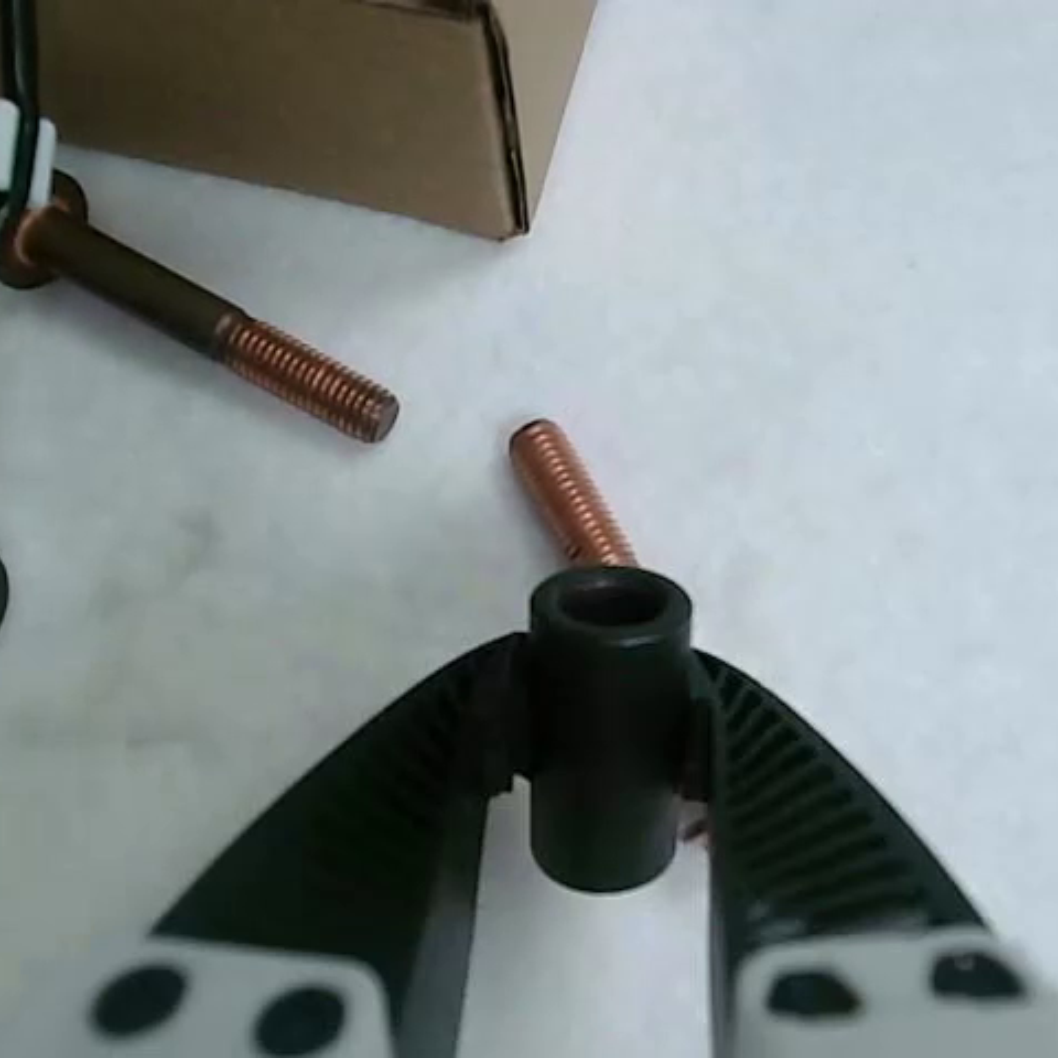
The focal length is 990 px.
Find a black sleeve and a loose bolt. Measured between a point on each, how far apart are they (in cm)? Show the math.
Black sleeve: pixel (611, 807), depth ≈ 12.4 cm
Loose bolt: pixel (571, 490), depth ≈ 15.5 cm
Gap across the image ≈ 4.1 cm
Depth gap = 15.5 - 12.4 = 3.1 cm
Total distance = √(gap across the image² + depth gap²) = √(4.1² + 3.1²) = 5.1 cm
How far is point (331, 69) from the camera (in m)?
0.139
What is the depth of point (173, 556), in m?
0.159
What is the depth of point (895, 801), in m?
0.152
